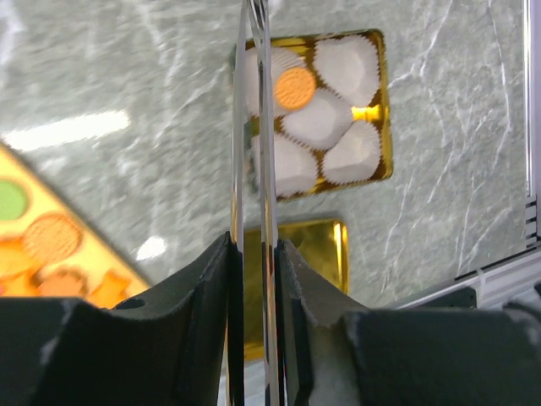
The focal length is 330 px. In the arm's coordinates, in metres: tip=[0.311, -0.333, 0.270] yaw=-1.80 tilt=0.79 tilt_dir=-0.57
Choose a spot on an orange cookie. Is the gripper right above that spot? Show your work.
Orange cookie: at (296, 84)
Spot straight below the gripper: (198, 188)
Gap right in the image ≈ 0.106 m
Gap up in the image ≈ 0.118 m
Image right, in the arm's axes = (cos(yaw), sin(yaw)) = (cos(-1.80), sin(-1.80)) = (-0.227, -0.974)
Image up, in the arm's axes = (-sin(yaw), cos(yaw)) = (0.974, -0.227)
Move = gap right × image right + gap up × image up = 0.106 × (-0.227, -0.974) + 0.118 × (0.974, -0.227) = (0.091, -0.130) m
Target = tip + move = (0.311, -0.333) + (0.091, -0.130) = (0.402, -0.463) m
Length of the move = √(0.091² + (-0.130)²) = 0.159 m
Lined up (within 0.02 m)? 0.159 ≥ 0.02, so no
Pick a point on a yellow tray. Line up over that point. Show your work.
Yellow tray: at (53, 255)
Spot straight below the gripper: (198, 188)
Gap right in the image ≈ -0.150 m
Gap up in the image ≈ -0.065 m
Image right, in the arm's axes = (cos(yaw), sin(yaw)) = (cos(-1.80), sin(-1.80)) = (-0.227, -0.974)
Image up, in the arm's axes = (-sin(yaw), cos(yaw)) = (0.974, -0.227)
Move = gap right × image right + gap up × image up = -0.150 × (-0.227, -0.974) + (-0.065) × (0.974, -0.227) = (-0.029, 0.161) m
Target = tip + move = (0.311, -0.333) + (-0.029, 0.161) = (0.282, -0.172) m
Length of the move = √((-0.029)² + 0.161²) = 0.164 m
Lined up before the move (within 0.02 m)? 0.164 ≥ 0.02, so no
